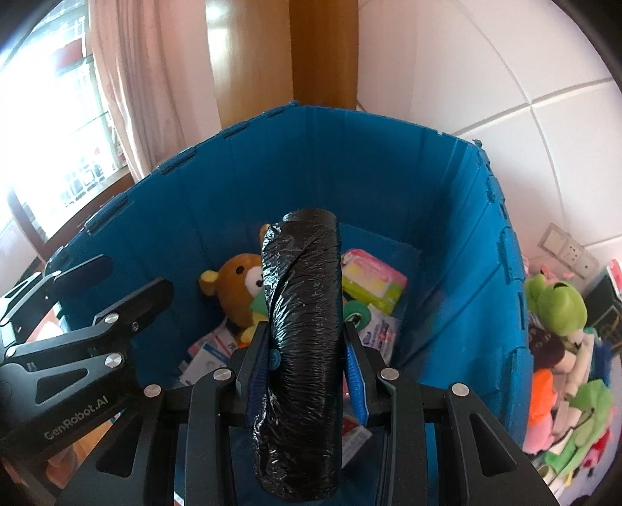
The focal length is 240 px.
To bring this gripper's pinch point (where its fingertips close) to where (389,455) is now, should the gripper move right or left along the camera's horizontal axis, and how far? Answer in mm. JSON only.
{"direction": "right", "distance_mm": 20}

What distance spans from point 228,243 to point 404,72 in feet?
1.75

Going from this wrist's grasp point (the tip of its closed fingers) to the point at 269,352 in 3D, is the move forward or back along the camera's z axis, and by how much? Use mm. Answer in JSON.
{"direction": "back", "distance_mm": 28}

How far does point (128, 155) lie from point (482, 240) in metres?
1.18

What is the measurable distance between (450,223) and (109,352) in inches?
16.74

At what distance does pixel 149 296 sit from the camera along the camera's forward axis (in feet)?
0.33

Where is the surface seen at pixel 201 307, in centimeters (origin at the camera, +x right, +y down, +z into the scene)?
(-17.1, 6.8, 35.7)

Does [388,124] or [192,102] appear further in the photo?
[192,102]

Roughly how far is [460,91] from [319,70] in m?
0.32

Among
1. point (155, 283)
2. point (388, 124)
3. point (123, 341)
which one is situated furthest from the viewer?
point (388, 124)

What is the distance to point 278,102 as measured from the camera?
46.9cm

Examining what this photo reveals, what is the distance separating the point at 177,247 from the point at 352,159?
0.38 m

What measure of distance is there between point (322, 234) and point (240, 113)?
62.0cm

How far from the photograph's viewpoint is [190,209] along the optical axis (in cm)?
28.9

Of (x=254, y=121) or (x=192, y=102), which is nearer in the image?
(x=254, y=121)

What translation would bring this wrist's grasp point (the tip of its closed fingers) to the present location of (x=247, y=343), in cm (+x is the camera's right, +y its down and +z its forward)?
(-8.2, 7.2, 18.2)

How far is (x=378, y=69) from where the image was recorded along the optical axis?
405 millimetres

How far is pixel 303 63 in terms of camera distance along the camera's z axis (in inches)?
15.11

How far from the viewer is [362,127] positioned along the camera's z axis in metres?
0.41

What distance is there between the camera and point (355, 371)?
0.269 feet

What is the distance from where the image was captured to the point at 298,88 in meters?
0.43

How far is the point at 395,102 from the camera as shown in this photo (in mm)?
448

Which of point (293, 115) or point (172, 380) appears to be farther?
point (293, 115)

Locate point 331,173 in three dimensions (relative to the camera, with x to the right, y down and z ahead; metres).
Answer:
(0.057, -0.209, 0.516)

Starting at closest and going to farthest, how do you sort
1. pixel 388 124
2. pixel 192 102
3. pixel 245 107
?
pixel 388 124
pixel 245 107
pixel 192 102

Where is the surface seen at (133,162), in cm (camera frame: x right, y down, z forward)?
(-74.8, -44.4, 76.1)

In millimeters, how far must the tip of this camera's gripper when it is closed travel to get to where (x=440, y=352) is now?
148
